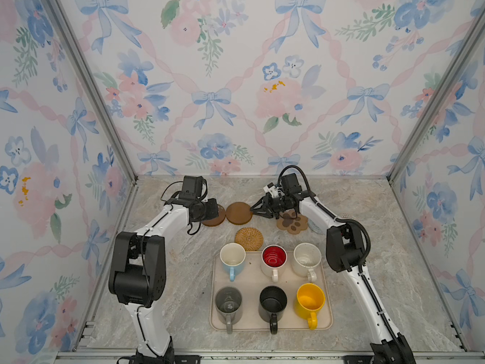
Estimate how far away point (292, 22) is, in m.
0.803
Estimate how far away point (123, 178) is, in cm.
121.0
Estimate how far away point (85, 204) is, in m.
0.912
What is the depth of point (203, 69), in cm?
89.9
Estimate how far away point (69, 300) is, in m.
0.837
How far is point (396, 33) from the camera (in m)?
0.819
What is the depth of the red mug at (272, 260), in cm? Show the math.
Actual span ≈ 10.4 cm
Endpoints: (266, 274), (279, 245)
Apparent span = √((279 − 266)² + (274 − 245)²) = 32 px
Focal length ≈ 270 px
Depth = focal length × actual span ÷ apparent span = 270 × 10.4 ÷ 32 = 87.8 cm
